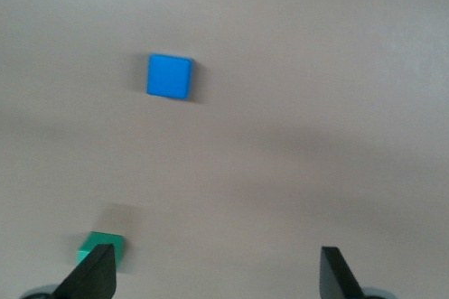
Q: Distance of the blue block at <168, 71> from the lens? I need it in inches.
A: The depth is 17.2 inches.
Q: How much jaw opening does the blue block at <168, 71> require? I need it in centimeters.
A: 5.2 centimeters, roughly.
